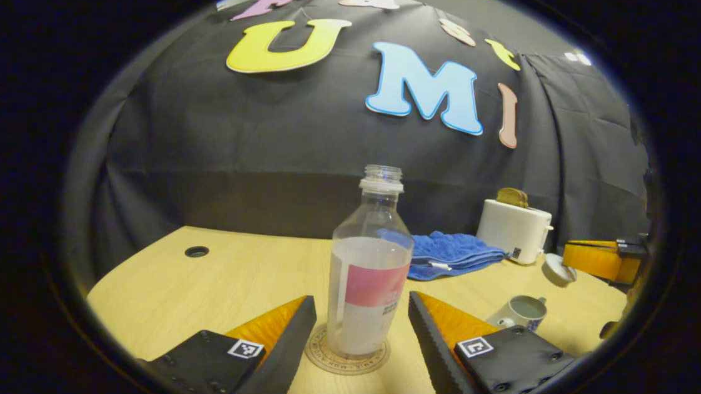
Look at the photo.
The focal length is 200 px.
Measured from the camera, the pink label @ (368, 276) is 10.9 cm away.
The surface at (444, 240) appears at a camera distance of 46.1 cm.
The depth of the surface at (482, 262) is 37.7 cm.
In the depth comparison of the round cork coaster @ (347, 358) and the surface at (420, 84), the closer one is the round cork coaster @ (347, 358).
The surface at (199, 211) sits 43.1 cm from the camera.
The z-distance from the camera to the surface at (316, 188) is 46.6 cm.
The surface at (528, 234) appears at a camera distance of 37.0 cm.
